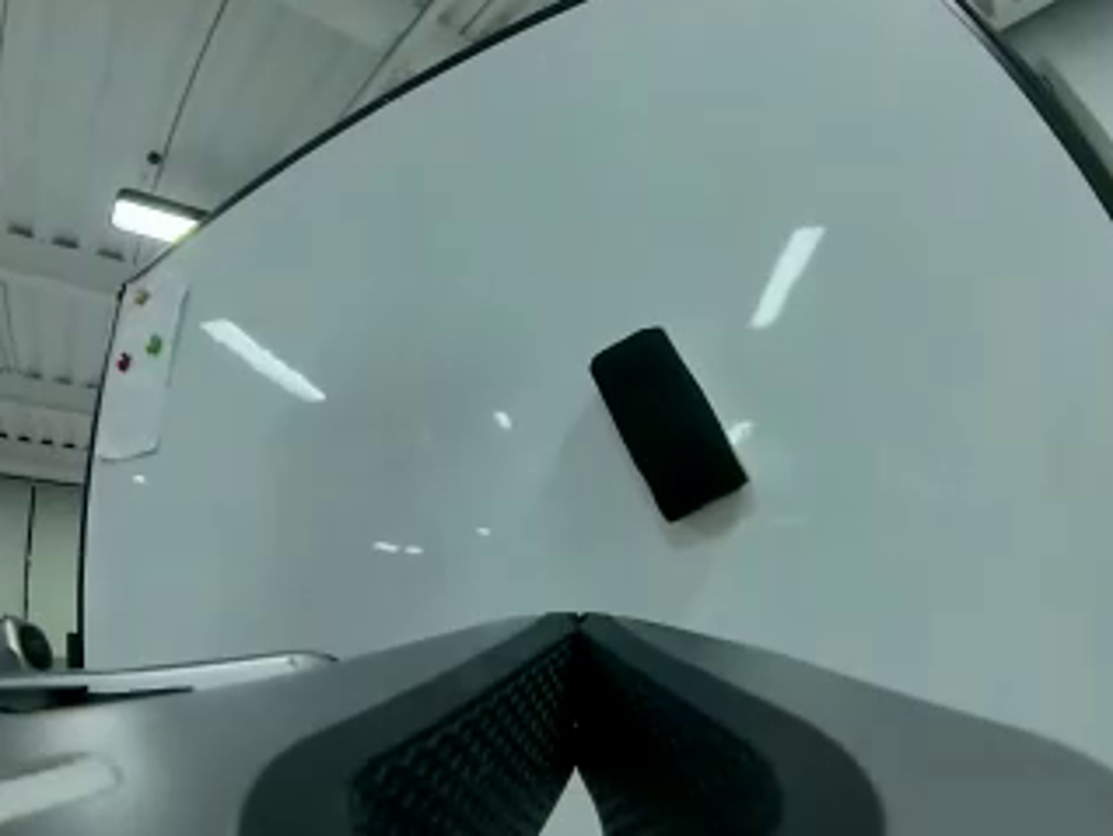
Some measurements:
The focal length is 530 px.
the tilted black block at (670, 421) length estimate (cm)	11.0
the tilted black block at (670, 421) distance from lens (cm)	29.4
width (the tilted black block at (670, 421)) (cm)	5.3
